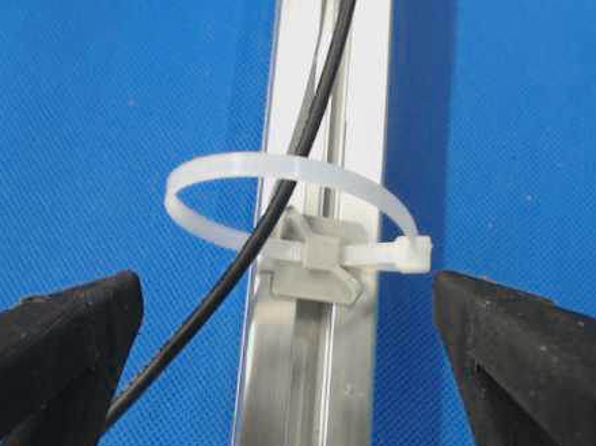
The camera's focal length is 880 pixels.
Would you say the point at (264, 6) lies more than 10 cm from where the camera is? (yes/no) Yes.
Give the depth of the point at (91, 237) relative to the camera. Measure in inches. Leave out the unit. 9.1
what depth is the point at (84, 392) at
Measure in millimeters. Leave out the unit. 133
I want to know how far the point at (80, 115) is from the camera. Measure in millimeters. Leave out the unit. 245
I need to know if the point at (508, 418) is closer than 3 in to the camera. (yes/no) No.
